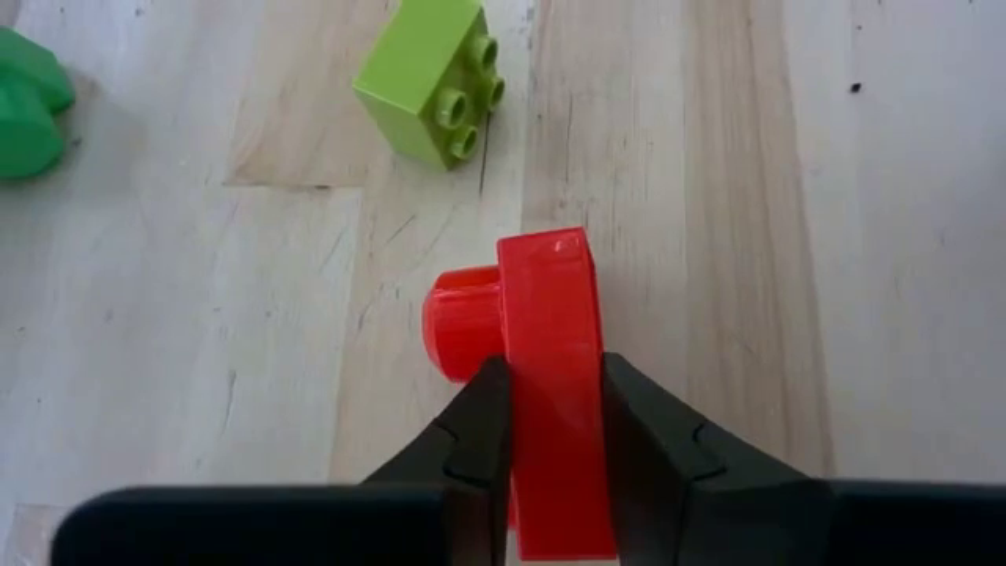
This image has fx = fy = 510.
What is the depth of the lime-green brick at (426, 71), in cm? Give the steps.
Actual size ~ 3.1 cm
Endpoints: (375, 46), (496, 106)
Size in the image = sqrt((496 - 375)**2 + (106 - 46)**2) = 135 px
Distance from the camera = focal length * actual size / size in the image = 510 * 3.1 / 135 = 11.7 cm
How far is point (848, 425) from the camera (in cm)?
10.4
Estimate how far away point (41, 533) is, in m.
0.121
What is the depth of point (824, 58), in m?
0.116
